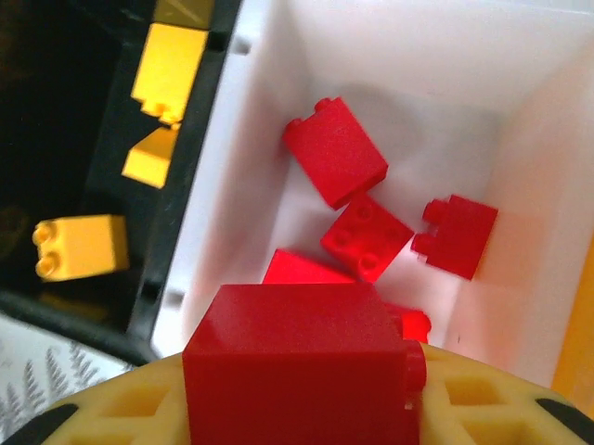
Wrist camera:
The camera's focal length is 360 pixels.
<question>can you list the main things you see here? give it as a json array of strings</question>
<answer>["red bricks", "yellow bricks", "white bin", "black bin", "yellow gripper fingers"]</answer>
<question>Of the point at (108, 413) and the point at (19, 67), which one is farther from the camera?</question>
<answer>The point at (19, 67).</answer>
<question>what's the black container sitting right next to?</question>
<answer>a white bin</answer>
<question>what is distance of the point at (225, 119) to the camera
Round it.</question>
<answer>About 12 cm.</answer>
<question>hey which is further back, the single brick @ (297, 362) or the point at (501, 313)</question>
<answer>The point at (501, 313).</answer>
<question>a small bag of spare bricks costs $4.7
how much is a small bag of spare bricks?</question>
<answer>a small bag of spare bricks costs $4.7.</answer>
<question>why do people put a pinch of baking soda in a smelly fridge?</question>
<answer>it helps soak up and neutralize bad odors.</answer>
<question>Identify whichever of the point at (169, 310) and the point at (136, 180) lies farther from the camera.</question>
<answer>The point at (136, 180).</answer>
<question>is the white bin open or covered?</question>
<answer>it's open, with no lid on it.</answer>
